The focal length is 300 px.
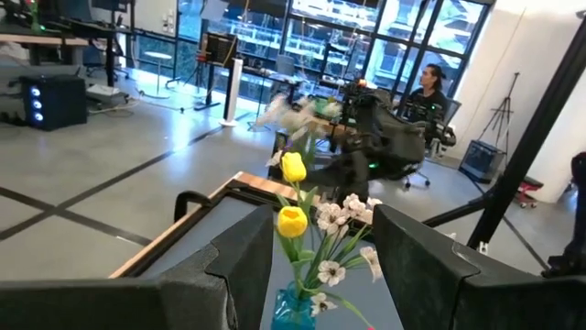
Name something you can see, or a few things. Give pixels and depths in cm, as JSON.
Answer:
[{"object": "blue vase", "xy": [293, 307], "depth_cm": 46.3}]

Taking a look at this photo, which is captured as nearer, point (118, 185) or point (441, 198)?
point (118, 185)

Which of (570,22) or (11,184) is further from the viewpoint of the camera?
(570,22)

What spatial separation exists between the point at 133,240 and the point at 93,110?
2.37 metres

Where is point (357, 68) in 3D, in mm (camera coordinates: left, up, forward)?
(-950, 1537, 4576)

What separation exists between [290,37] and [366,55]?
119.1cm

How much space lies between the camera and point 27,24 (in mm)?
2658

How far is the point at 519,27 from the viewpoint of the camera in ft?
13.27

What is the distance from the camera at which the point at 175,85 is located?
481.1cm

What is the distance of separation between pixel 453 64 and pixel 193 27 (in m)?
4.01

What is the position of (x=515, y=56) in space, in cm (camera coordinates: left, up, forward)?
(-312.5, 158.2, 416.7)

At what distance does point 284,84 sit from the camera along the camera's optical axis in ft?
14.42

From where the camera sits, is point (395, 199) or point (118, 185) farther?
point (395, 199)

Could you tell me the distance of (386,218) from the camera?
9.2 cm

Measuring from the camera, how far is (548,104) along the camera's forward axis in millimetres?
647

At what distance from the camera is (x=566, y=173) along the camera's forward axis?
3.68m

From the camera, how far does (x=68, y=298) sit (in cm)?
3.6

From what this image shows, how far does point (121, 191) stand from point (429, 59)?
4431 millimetres
